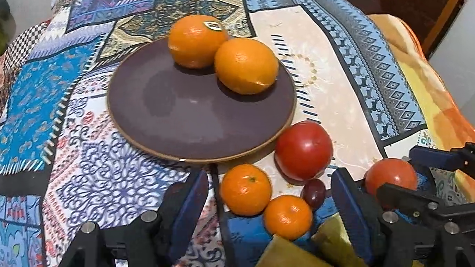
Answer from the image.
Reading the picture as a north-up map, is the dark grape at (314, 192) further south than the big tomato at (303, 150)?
yes
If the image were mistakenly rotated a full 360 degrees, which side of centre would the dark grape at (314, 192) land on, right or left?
right
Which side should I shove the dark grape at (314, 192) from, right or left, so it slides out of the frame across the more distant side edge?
right
